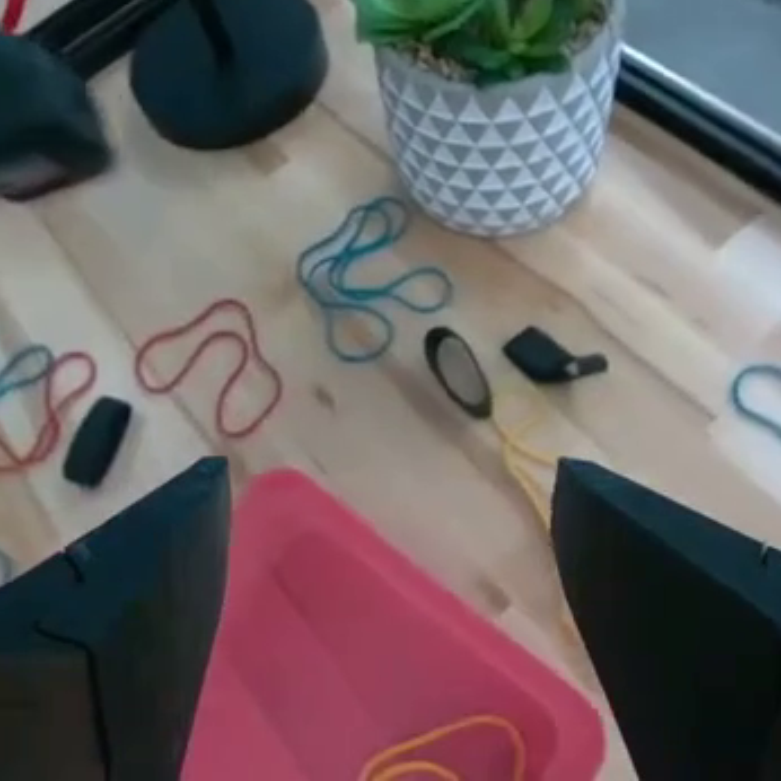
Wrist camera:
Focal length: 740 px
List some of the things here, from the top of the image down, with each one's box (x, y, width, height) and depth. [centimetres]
1. blue string loop: [296, 196, 158, 167]; 48.3 cm
2. yellow string: [490, 390, 70, 140]; 39.8 cm
3. pink plastic tray: [183, 472, 420, 309]; 37.4 cm

